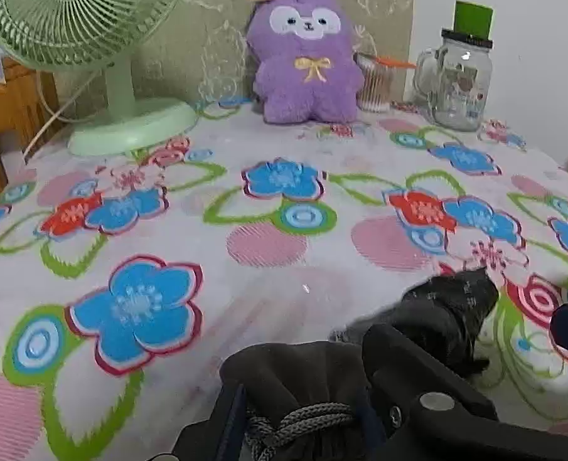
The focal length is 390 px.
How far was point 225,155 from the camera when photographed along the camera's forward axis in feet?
1.28

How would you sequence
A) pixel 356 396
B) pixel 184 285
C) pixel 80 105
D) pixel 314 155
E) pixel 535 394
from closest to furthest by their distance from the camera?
1. pixel 356 396
2. pixel 535 394
3. pixel 184 285
4. pixel 314 155
5. pixel 80 105

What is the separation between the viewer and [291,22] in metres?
0.45

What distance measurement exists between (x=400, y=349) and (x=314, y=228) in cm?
19.0

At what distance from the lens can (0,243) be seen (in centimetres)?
27.2

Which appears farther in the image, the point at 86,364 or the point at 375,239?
the point at 375,239

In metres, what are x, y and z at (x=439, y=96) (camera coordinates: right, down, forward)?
(0.209, -0.192, 0.484)

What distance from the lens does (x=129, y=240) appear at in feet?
0.88

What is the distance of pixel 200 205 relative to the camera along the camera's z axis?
307mm

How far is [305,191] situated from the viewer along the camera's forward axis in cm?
32.3

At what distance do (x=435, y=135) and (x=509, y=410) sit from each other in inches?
15.32

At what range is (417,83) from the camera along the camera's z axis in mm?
509

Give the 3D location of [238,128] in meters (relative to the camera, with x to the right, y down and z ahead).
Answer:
(-0.056, -0.125, 0.459)

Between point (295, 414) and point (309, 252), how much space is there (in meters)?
0.15

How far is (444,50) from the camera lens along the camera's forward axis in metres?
0.46

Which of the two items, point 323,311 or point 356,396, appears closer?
point 356,396

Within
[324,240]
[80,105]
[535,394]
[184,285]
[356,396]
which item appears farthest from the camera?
[80,105]

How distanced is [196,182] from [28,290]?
0.17 metres

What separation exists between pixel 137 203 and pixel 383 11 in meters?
0.47

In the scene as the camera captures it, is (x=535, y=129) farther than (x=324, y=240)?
Yes

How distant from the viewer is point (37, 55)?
30.6 centimetres

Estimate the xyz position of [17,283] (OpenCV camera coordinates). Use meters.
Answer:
(-0.192, 0.030, 0.229)

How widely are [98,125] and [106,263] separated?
0.28 meters
